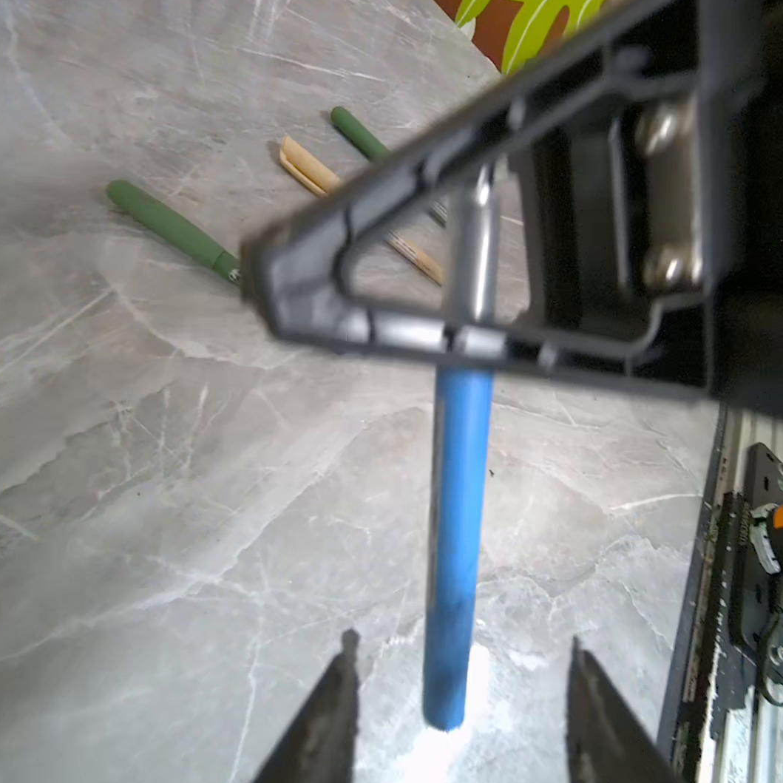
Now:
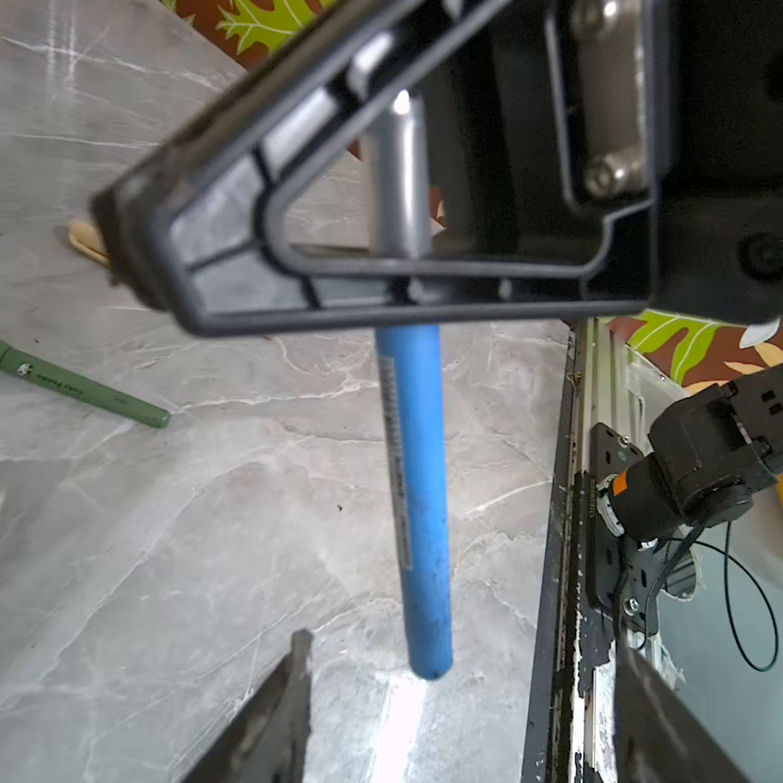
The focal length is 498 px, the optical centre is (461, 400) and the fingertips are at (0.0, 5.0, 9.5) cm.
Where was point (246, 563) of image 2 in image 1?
[402, 507]
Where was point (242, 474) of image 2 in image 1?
[406, 417]
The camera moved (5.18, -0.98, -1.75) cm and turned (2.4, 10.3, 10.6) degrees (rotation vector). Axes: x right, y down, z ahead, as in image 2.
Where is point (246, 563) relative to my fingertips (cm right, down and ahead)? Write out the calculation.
Same point in image 1: (402, 507)
Lens distortion: small
Corrected for the turn = (402, 507) rotated by (-2.4, -10.3, -10.6) degrees = (332, 551)
Disparity in x = 332 − 246 = 86 px
Pixels from centre = 332 − 461 = -129 px
Depth = (focal length × move right − pixels from centre × move ahead) / disparity = (498 × 5.18 − (-129) × (-1.75)) / 86 = (2579.64 − 225.75) / 86 = 2353.89 / 86 = 27.4 cm
Right of the camera ≈ -11.8 cm
Down from the camera ≈ 8.3 cm
Offset = (right, down, depth) − fingertips = (-11.8, 8.3, 27.4) − (0.0, 5.0, 9.5) = (-11.8, 3.3, 17.9) cm
Would the fingertips close on that exact spot? no
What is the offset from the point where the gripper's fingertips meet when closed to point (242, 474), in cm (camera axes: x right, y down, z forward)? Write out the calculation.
Same point in image 1: (406, 417)
Lens distortion: small
Corrected for the turn = (406, 417) rotated by (-2.4, -10.3, -10.6) degrees = (319, 458)
Disparity in x = 319 − 242 = 77 px
Pixels from centre = 319 − 461 = -142 px
Depth = (focal length × move right − pixels from centre × move ahead) / disparity = (498 × 5.18 − (-142) × (-1.75)) / 77 = (2579.64 − 248.5) / 77 = 2331.14 / 77 = 30.3 cm
Right of the camera ≈ -13.3 cm
Down from the camera ≈ 4.2 cm
Offset = (right, down, depth) − fingertips = (-13.3, 4.2, 30.3) − (0.0, 5.0, 9.5) = (-13.3, -0.8, 20.8) cm
Would the fingertips close on that exact spot? no
